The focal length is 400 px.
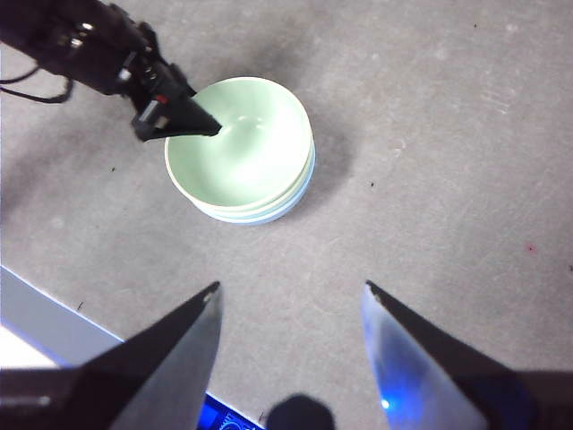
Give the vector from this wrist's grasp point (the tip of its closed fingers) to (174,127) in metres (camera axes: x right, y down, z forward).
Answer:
(-0.103, -0.101, 0.217)

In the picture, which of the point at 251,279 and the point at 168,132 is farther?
the point at 251,279

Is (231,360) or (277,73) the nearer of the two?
(231,360)

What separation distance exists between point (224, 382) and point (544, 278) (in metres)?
0.311

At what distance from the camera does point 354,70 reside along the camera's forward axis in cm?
48.0

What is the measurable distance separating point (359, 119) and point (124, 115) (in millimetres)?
290

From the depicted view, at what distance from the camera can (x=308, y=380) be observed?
0.370 meters

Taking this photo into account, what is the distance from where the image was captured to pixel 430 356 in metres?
0.085

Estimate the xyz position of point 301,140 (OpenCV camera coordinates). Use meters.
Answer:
(0.007, -0.072, 0.395)

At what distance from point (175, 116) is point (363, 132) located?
8.14 inches

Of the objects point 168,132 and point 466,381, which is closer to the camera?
point 466,381

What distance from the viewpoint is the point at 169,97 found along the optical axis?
0.329 m

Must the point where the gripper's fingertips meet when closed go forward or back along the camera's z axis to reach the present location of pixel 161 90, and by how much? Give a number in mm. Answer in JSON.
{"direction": "forward", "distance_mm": 189}

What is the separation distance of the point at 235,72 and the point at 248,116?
0.348ft

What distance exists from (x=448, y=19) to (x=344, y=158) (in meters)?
0.220

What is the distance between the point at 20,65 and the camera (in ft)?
1.834

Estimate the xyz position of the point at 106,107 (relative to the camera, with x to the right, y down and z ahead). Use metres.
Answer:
(-0.236, -0.134, 0.512)

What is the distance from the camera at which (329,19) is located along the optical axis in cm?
51.3

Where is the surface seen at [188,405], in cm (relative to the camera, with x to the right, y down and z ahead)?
(-2.6, 4.7, 9.9)

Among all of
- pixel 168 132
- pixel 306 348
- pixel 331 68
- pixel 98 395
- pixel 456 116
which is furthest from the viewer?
pixel 331 68

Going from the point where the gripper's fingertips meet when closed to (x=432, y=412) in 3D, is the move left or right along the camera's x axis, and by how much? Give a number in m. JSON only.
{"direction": "right", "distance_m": 0.029}

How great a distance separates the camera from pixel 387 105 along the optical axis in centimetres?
45.5

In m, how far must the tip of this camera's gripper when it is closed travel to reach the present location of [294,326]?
0.268

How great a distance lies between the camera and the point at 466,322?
0.368 meters

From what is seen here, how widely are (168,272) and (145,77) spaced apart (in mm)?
200

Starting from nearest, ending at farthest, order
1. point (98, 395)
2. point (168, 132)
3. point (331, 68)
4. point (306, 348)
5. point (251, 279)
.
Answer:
point (98, 395) → point (168, 132) → point (306, 348) → point (251, 279) → point (331, 68)

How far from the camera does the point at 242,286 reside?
0.409 metres
